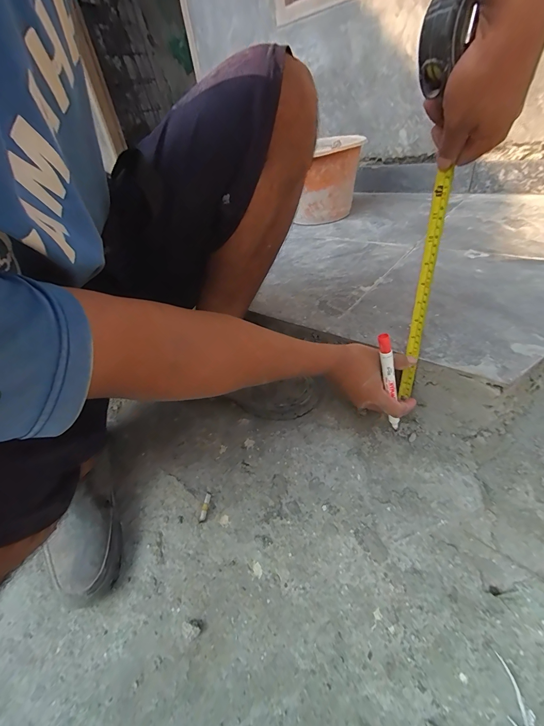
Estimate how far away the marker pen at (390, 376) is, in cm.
44.2
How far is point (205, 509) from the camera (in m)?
0.475
